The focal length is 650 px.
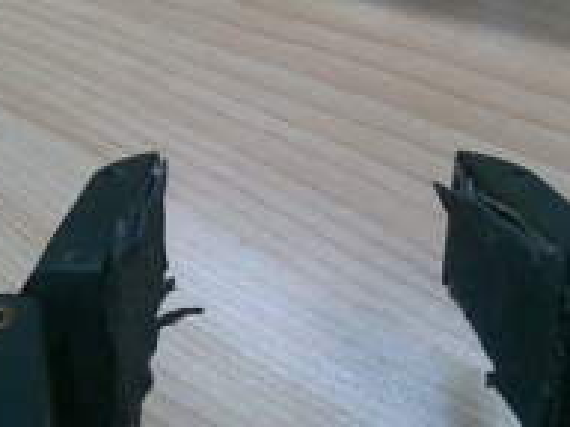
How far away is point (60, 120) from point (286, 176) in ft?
0.26

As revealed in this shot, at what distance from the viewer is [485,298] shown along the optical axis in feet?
0.29

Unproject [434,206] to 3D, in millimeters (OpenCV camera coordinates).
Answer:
(35, -2, 156)

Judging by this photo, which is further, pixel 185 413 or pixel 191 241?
pixel 191 241

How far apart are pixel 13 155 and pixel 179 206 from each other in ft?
0.21

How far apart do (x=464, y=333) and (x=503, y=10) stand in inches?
4.04

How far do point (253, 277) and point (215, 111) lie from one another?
5.8 centimetres

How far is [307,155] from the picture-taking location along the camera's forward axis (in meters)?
0.17

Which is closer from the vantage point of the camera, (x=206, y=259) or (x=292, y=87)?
(x=206, y=259)

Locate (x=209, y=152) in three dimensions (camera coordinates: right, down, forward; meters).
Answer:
(-0.021, -0.017, 0.180)

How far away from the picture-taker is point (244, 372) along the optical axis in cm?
14.2

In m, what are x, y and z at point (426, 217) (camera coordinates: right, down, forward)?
(0.033, 0.001, 0.155)

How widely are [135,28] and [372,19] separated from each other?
0.08 m

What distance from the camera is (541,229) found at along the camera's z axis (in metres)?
0.08

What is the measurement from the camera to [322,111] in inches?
7.10

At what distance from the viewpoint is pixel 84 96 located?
0.20 metres

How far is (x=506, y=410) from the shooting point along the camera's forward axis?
128mm

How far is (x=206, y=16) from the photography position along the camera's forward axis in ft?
0.71

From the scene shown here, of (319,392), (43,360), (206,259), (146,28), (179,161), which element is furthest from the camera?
(146,28)

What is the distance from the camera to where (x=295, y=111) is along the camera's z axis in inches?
7.18

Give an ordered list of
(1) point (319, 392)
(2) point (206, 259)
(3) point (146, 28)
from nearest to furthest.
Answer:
(1) point (319, 392), (2) point (206, 259), (3) point (146, 28)
